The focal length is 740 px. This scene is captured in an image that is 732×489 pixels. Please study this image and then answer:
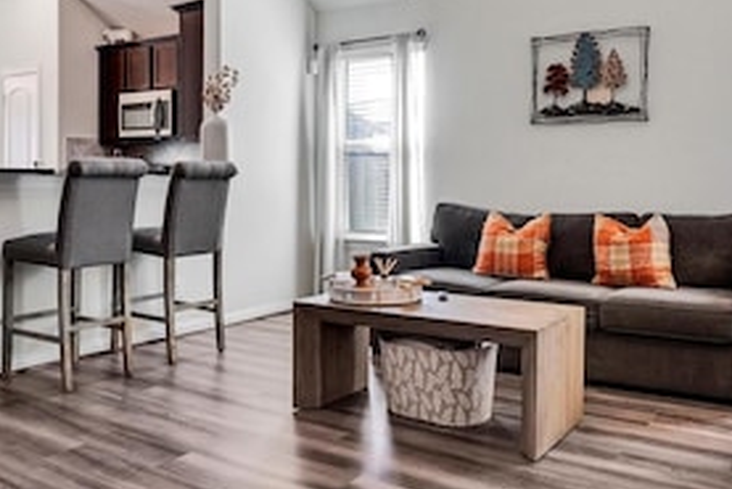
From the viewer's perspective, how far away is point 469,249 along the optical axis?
15.6ft

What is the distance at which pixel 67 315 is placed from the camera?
12.1 feet

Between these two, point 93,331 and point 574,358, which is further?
point 93,331

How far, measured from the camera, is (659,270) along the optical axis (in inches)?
154

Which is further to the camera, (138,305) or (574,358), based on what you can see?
(138,305)

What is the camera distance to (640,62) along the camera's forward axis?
4.41 metres

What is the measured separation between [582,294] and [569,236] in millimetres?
719

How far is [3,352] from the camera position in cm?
396

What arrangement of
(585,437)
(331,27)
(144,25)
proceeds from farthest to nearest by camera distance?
(144,25) → (331,27) → (585,437)

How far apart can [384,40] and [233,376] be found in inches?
110

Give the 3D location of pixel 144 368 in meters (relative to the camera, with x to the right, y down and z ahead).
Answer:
(-1.17, 0.64, 4.14)

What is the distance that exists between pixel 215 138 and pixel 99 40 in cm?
301

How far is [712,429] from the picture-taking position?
3057 mm

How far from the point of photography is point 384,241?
5633 millimetres

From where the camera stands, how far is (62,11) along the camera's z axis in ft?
22.7

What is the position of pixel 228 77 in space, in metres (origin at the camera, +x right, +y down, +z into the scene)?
(-0.92, -1.15, 5.05)

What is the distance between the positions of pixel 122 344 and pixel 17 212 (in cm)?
92

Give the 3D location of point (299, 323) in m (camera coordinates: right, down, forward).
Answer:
(-0.28, 0.34, 3.36)

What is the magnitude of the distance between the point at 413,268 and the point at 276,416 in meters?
1.60

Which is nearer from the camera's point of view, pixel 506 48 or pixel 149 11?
pixel 506 48

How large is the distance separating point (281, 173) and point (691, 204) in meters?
2.92

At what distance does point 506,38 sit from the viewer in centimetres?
496

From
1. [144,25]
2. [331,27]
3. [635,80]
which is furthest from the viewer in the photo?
[144,25]
